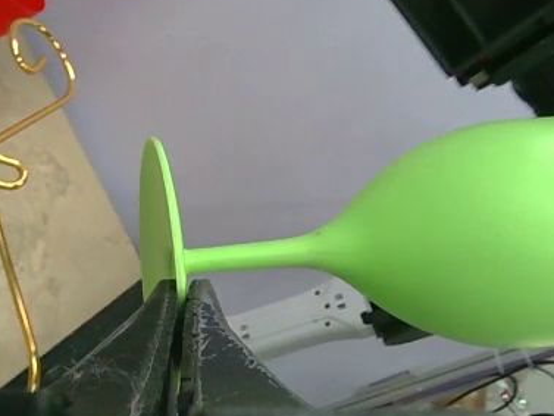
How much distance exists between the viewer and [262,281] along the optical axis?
92.4 cm

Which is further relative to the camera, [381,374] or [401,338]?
[381,374]

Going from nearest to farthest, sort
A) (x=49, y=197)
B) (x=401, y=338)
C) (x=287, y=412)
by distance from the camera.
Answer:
1. (x=287, y=412)
2. (x=401, y=338)
3. (x=49, y=197)

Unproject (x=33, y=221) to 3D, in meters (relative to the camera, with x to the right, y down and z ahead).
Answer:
(-0.313, 0.017, 0.704)

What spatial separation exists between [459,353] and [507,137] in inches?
27.68

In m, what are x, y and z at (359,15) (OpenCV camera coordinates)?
(0.111, -0.264, 0.792)

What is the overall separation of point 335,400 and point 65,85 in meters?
0.665

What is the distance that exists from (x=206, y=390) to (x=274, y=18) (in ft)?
2.625

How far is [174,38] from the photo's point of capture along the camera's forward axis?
2.819 ft

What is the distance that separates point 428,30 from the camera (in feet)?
1.046

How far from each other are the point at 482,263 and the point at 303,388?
31.20 inches

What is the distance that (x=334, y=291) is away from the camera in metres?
0.610

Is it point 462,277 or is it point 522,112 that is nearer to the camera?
point 462,277

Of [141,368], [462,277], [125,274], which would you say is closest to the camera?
[141,368]

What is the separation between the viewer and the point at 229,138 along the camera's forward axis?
873mm

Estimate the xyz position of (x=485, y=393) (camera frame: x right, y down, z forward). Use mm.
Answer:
(269, 240, 775)

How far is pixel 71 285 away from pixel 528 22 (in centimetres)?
61.2

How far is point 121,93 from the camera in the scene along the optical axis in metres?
0.893

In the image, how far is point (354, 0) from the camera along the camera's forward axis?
2.591ft

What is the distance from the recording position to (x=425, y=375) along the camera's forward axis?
32.32 inches

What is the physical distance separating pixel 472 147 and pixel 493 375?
67.7 cm

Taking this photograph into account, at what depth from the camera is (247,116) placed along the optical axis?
0.860 metres

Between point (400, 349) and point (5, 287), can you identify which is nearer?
point (5, 287)
